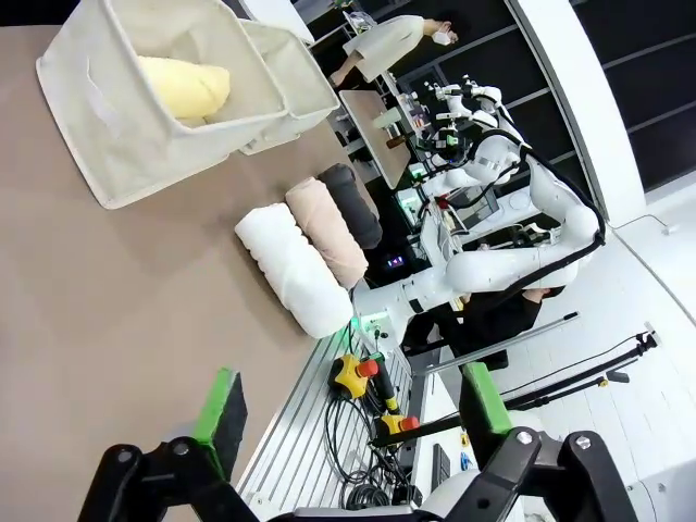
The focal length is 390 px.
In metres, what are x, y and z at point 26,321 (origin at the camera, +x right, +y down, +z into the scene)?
(-0.261, 0.044, 0.243)

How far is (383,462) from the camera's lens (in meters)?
0.891

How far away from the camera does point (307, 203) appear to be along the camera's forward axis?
0.689 metres

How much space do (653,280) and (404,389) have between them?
3343 mm

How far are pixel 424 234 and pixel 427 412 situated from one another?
1231 millimetres

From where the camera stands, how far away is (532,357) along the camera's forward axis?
332.5 centimetres

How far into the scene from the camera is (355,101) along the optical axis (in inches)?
81.09

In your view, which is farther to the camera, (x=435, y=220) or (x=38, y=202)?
(x=435, y=220)

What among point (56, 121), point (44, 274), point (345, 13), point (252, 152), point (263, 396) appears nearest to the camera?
point (44, 274)

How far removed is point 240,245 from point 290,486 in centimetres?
42.8

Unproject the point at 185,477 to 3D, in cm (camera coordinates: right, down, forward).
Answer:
(-4.0, 5.3, 8.3)

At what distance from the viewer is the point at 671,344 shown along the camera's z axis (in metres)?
2.320

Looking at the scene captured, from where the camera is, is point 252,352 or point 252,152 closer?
point 252,352

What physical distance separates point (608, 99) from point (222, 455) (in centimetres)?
494.4

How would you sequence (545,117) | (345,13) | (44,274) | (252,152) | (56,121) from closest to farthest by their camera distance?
(44,274) < (56,121) < (252,152) < (345,13) < (545,117)

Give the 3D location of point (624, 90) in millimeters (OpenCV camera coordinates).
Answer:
(3183, -2022, 3392)

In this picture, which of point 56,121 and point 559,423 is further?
point 559,423

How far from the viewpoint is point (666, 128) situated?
134.45 inches

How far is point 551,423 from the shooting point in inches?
102.08

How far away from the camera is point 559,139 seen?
4.136 meters

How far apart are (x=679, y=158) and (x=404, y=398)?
4.909 m

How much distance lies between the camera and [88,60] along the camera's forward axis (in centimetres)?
28.6

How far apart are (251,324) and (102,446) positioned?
0.265 m
